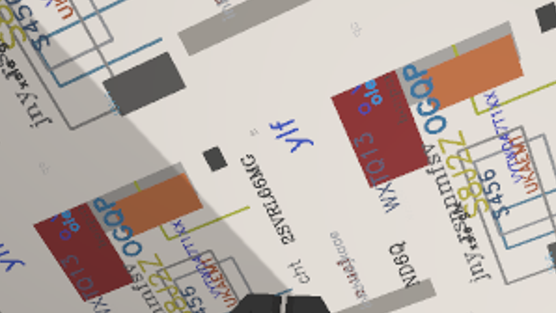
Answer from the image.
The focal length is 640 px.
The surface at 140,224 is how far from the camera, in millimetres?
169mm
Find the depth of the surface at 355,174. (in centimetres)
16.2cm
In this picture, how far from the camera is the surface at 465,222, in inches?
6.5in
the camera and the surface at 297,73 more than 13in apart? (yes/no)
No
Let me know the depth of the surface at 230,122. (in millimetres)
159mm
